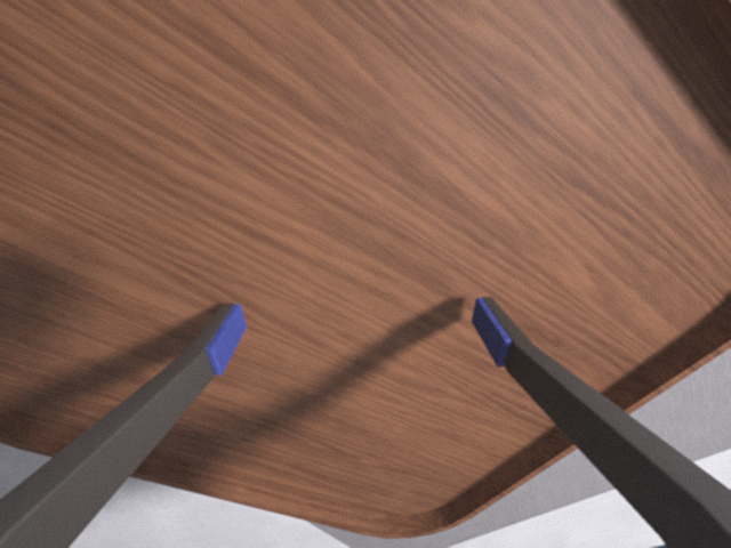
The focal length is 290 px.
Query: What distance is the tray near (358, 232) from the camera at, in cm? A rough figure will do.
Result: 11 cm
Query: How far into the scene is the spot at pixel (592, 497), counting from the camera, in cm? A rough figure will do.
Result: 22 cm
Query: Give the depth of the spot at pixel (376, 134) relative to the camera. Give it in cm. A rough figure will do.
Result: 9 cm
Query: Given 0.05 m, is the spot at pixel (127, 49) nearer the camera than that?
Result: no
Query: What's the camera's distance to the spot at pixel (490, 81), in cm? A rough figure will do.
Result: 9 cm
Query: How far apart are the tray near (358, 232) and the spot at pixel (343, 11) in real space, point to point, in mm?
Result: 63 mm
